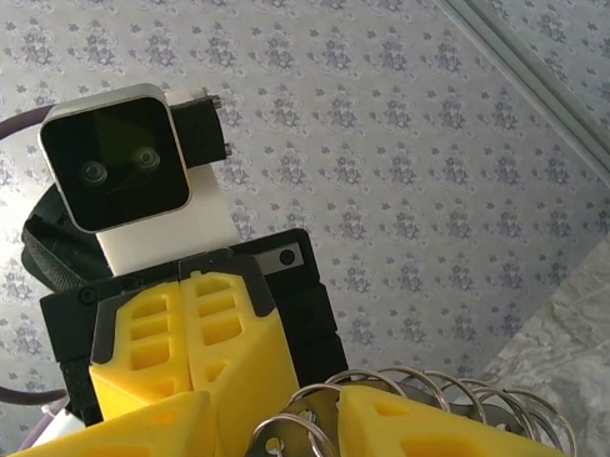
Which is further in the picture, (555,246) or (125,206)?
(555,246)

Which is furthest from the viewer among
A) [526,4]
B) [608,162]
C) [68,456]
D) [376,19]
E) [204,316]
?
[608,162]

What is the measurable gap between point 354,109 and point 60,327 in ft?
2.119

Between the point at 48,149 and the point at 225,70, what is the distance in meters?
0.602

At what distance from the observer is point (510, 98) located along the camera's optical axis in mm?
788

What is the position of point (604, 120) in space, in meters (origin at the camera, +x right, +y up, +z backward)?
(0.452, 0.164, -0.768)

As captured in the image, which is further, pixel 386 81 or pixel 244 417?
pixel 386 81

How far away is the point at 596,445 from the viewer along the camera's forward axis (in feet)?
1.821

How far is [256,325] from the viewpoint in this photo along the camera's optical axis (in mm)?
125

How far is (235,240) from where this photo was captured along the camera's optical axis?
18.6 centimetres

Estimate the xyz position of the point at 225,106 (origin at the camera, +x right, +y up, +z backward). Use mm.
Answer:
(-119, 182, -719)

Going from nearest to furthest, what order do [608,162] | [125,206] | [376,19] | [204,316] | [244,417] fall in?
[244,417] < [204,316] < [125,206] < [376,19] < [608,162]

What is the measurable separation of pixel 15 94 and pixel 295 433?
0.729 metres

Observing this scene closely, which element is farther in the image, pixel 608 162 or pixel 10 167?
pixel 608 162

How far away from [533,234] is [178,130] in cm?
78.1

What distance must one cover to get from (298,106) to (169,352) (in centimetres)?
65.3

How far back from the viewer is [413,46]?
0.753 metres

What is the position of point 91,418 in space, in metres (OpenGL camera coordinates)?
(-0.079, -0.070, -0.174)

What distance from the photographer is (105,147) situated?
0.508 feet

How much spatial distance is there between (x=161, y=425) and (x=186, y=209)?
0.110 m

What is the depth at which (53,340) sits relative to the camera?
16.3 centimetres

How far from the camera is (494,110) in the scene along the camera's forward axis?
30.98 inches

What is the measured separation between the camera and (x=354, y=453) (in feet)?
0.265
